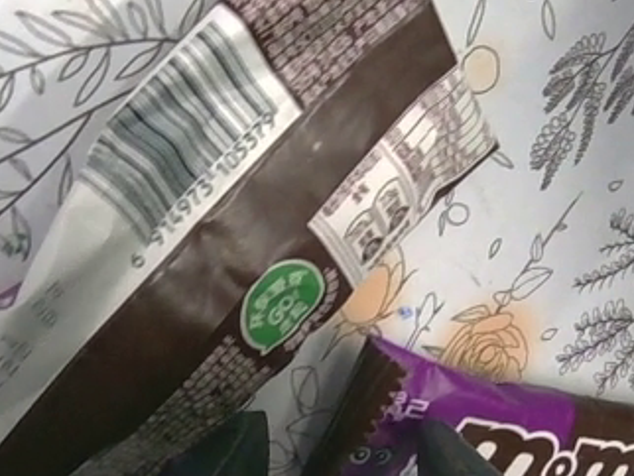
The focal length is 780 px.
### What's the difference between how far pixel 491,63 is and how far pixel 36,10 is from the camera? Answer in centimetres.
3.9

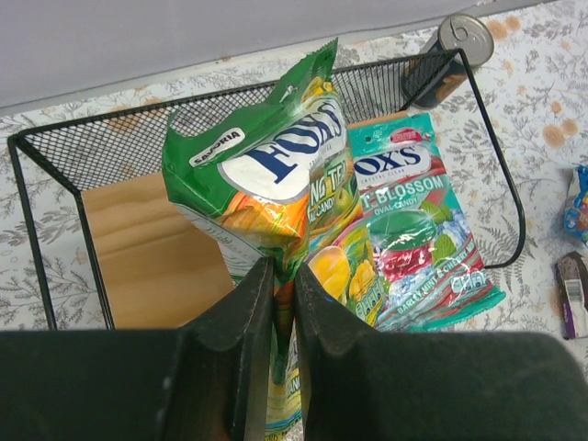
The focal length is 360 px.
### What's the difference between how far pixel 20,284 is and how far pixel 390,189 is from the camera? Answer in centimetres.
11.1

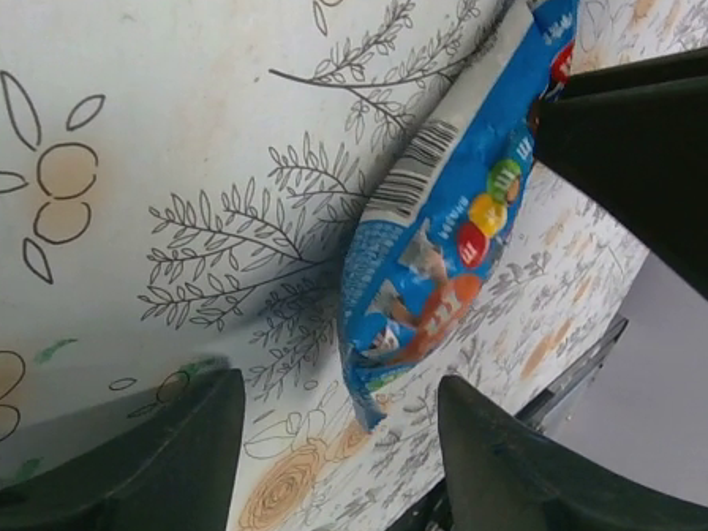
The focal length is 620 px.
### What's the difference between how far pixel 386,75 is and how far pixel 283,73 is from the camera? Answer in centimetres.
2.4

